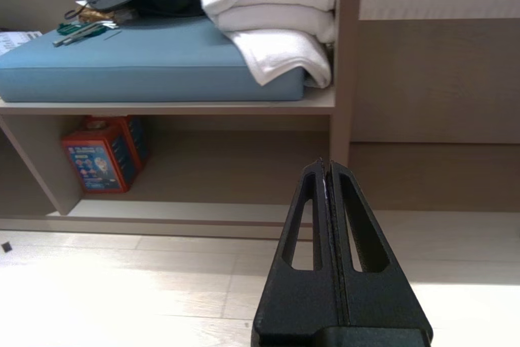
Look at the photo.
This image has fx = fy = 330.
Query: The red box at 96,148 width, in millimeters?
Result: 161 mm
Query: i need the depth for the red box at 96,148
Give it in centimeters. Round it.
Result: 94 cm
